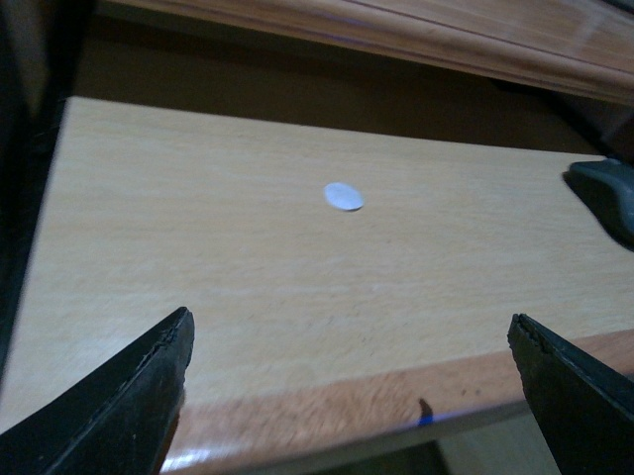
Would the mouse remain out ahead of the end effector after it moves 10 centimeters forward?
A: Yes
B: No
A
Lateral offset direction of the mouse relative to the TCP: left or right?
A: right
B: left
A
